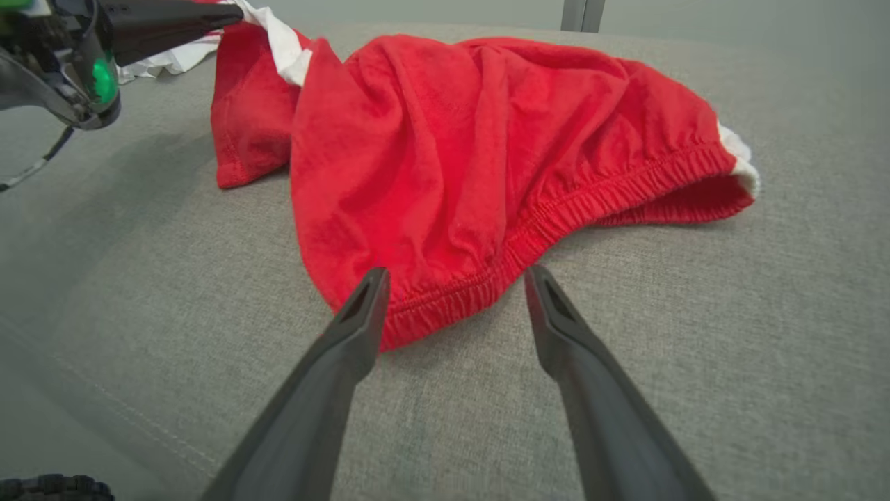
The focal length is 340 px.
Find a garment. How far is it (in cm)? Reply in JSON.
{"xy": [471, 147], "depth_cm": 16.8}
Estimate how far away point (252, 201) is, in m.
0.208
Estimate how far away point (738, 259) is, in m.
0.152
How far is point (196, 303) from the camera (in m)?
0.174
